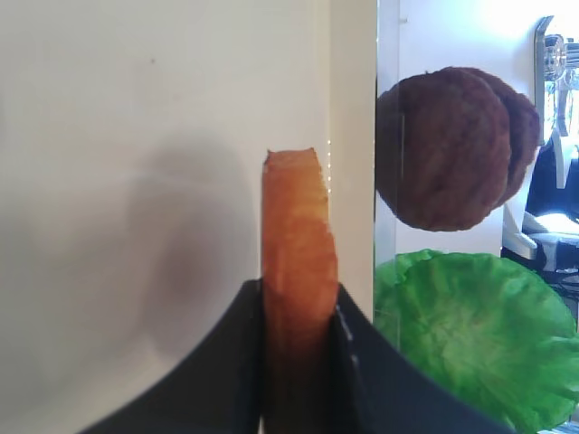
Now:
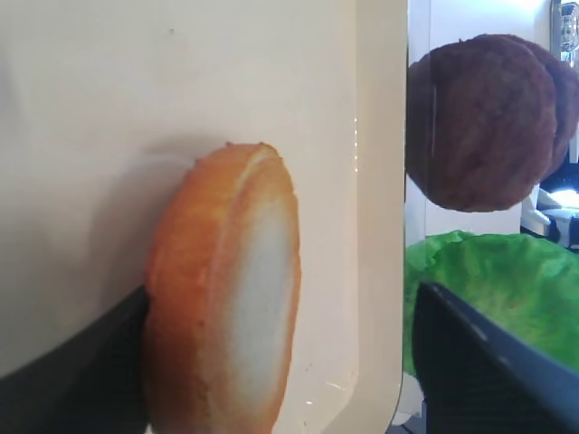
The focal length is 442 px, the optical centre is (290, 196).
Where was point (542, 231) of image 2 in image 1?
[529, 255]
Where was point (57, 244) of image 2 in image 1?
[40, 249]
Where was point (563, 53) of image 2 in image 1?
[547, 83]
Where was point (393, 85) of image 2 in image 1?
[364, 112]
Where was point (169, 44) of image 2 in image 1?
[151, 73]
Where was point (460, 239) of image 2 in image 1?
[430, 257]
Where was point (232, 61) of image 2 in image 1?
[210, 88]
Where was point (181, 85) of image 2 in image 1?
[161, 109]
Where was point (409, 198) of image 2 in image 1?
[379, 217]
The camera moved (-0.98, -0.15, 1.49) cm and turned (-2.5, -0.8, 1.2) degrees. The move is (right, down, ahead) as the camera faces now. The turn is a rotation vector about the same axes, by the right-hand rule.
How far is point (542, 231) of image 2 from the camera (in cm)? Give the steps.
Match in image 1: (529, 255)
Lens distortion: small
With the camera's turn undone = (529, 255) rotated by (2.5, 0.8, -1.2) degrees = (537, 231)
Disparity in x = 537 - 542 = -5 px, too small to triangulate
Depth ≈ 140.5 cm
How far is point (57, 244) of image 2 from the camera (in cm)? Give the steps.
Match in image 1: (40, 249)
Lens distortion: small
With the camera's turn undone = (40, 249) rotated by (2.5, 0.8, -1.2) degrees = (50, 234)
Disparity in y = 234 - 244 = -10 px
Pixels from centre = 234 - 196 = 38 px
Depth = (focal length * move down - pixels from centre * move ahead) / disparity = (442 * (-0.15) - 38 * 1.49) / (-10) = (-66.3 - 56.62) / (-10) = -122.92 / (-10) = 12.3 cm
